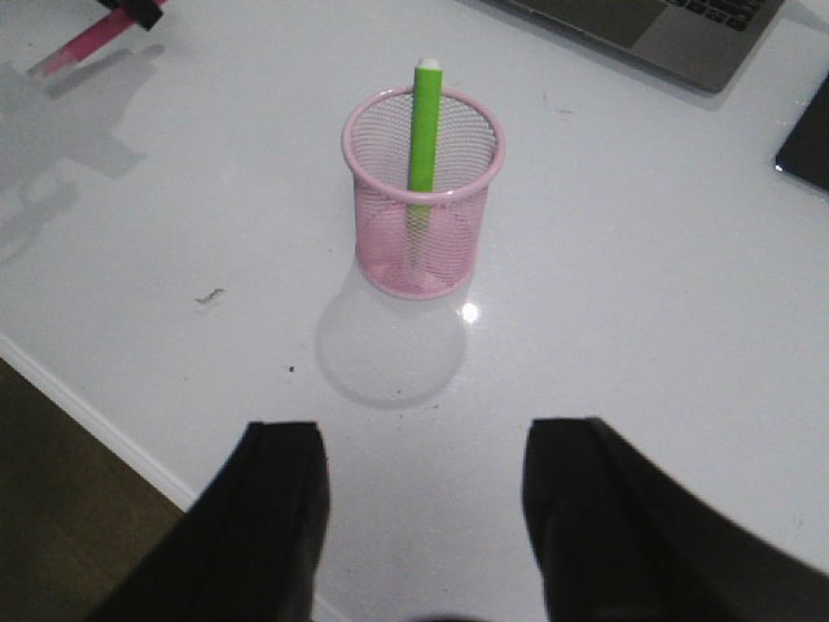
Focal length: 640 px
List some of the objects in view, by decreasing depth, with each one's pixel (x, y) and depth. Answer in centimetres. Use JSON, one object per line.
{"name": "pink mesh pen holder", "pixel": [411, 245], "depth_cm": 36.1}
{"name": "green marker", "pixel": [428, 74], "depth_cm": 34.4}

